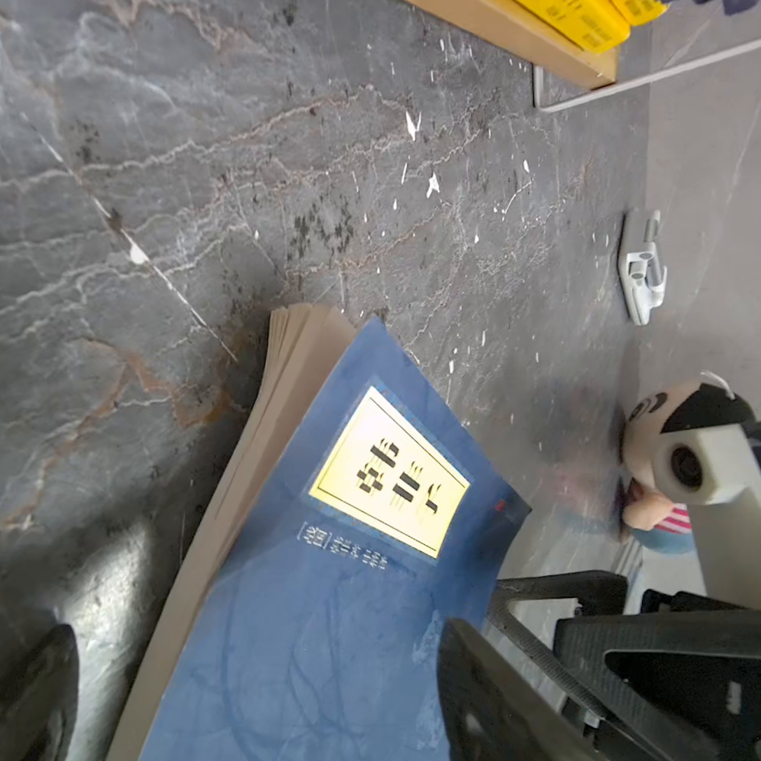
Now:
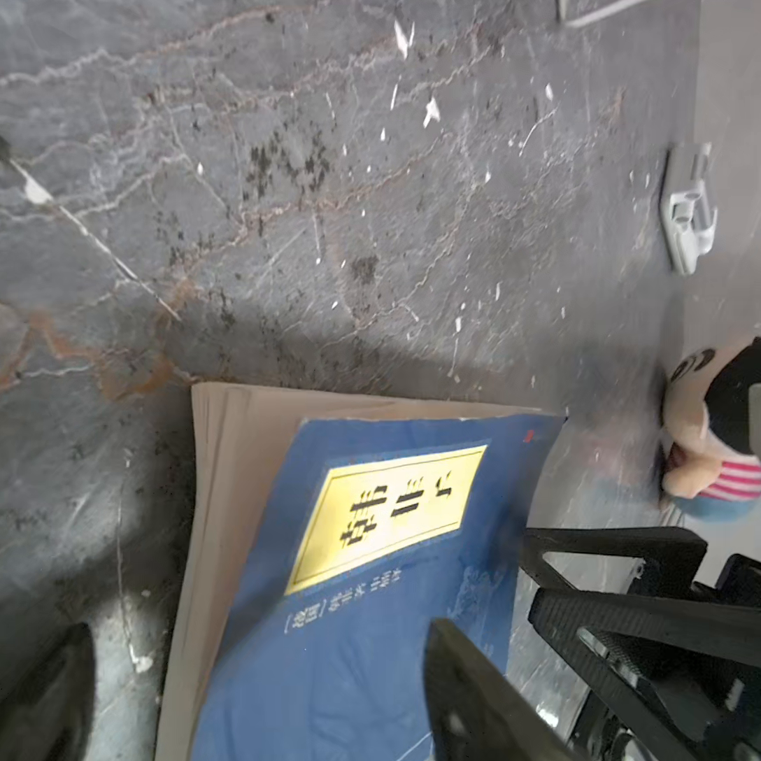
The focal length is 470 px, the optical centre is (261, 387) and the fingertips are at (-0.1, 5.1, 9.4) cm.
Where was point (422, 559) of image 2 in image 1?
[404, 566]
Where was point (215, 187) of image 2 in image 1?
[267, 249]
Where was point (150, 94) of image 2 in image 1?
[223, 175]
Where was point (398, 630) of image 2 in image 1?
[372, 629]
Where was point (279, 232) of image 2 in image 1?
[313, 287]
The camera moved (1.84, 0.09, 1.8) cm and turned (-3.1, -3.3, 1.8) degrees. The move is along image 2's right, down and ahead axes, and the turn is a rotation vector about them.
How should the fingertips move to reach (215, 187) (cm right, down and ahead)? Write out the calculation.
Same point in image 1: (267, 249)
Lens distortion: small
Without the rotation = (267, 249) rotated by (3.1, 3.3, -1.8) degrees = (290, 220)
Shift in x = 290 - 215 = 75 px
Pixels from centre = 290 - 261 = 29 px
Depth = (focal length × move right - pixels from centre × move ahead) / shift = (470 × 1.84 - 29 × 1.8) / 75 = (864.8 - 52.2) / 75 = 812.6 / 75 = 10.8 cm
Right of the camera ≈ -1.0 cm
Down from the camera ≈ -4.3 cm
Offset = (right, down, depth) - fingertips = (-1.0, -4.3, 10.8) - (-0.1, 5.1, 9.4) = (-0.9, -9.4, 1.4) cm
Would the fingertips close on that exact spot? no
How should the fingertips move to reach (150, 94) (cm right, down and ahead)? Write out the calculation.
Same point in image 1: (223, 175)
Lens distortion: small
Without the rotation = (223, 175) rotated by (3.1, 3.3, -1.8) degrees = (242, 145)
Shift in x = 242 - 150 = 92 px
Pixels from centre = 242 - 261 = -19 px
Depth = (focal length × move right - pixels from centre × move ahead) / shift = (470 × 1.84 - (-19) × 1.8) / 92 = (864.8 - (-34.2)) / 92 = 899 / 92 = 9.8 cm
Right of the camera ≈ -2.3 cm
Down from the camera ≈ -5.7 cm
Offset = (right, down, depth) - fingertips = (-2.3, -5.7, 9.8) - (-0.1, 5.1, 9.4) = (-2.2, -10.8, 0.4) cm
Would the fingertips close on that exact spot? no
